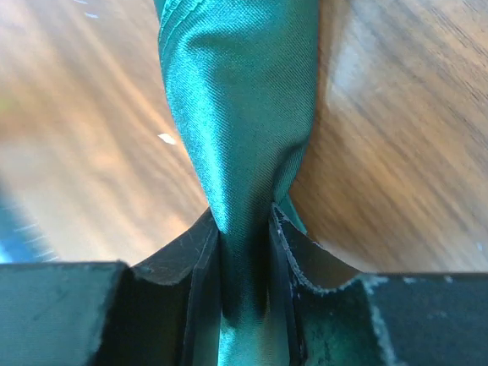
**How far ahead of the fingertips, in the direction they point, is the green cloth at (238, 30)?**
The green cloth: 24 mm.

**distance left right from fingers to the green cloth?**
Probably 2 mm left.

